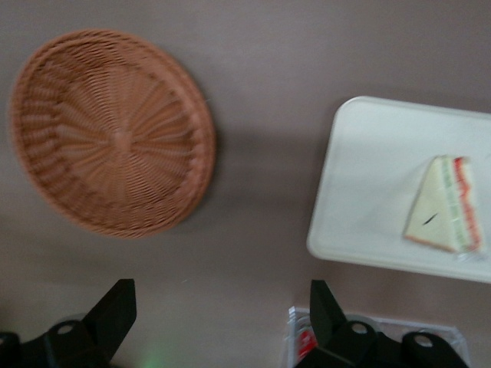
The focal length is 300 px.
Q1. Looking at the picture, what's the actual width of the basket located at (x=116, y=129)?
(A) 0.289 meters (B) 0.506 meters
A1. A

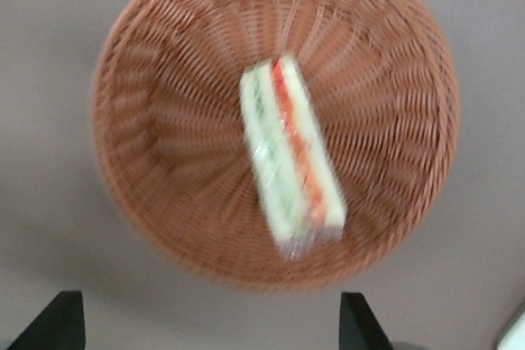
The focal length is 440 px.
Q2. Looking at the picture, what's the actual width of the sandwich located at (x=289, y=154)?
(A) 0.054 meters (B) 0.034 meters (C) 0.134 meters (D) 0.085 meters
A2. A

